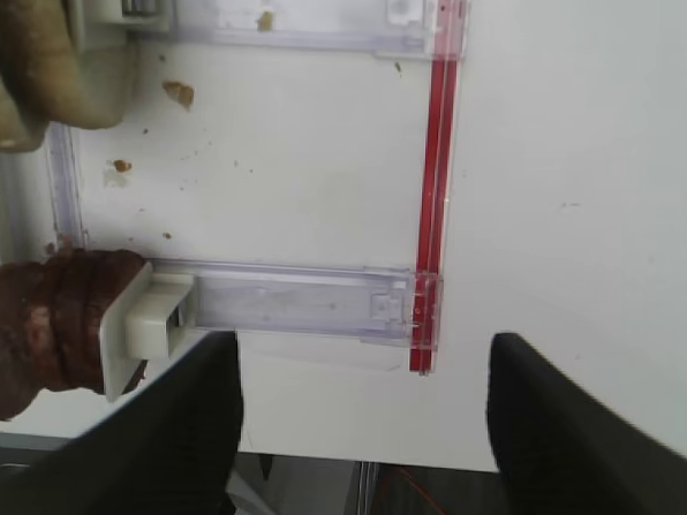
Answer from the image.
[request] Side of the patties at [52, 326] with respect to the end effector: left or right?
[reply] Left.
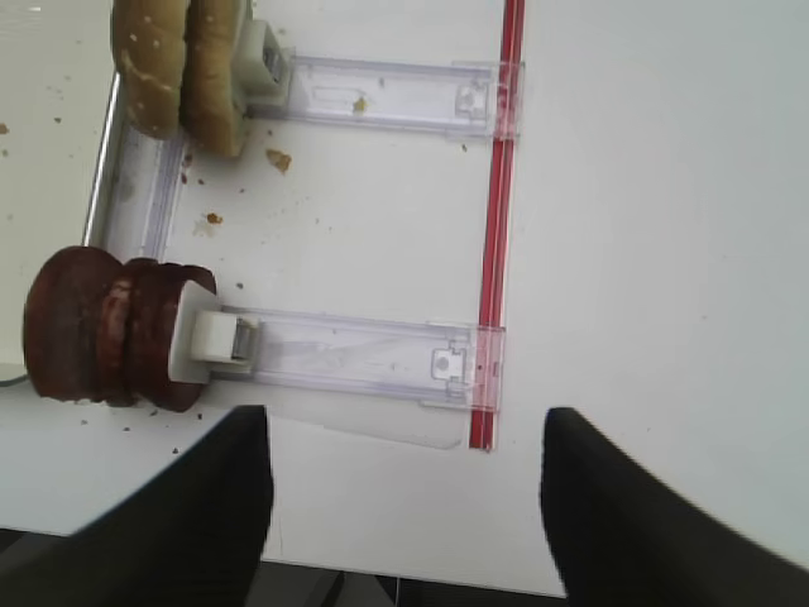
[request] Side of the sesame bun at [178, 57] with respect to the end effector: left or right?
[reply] Left.
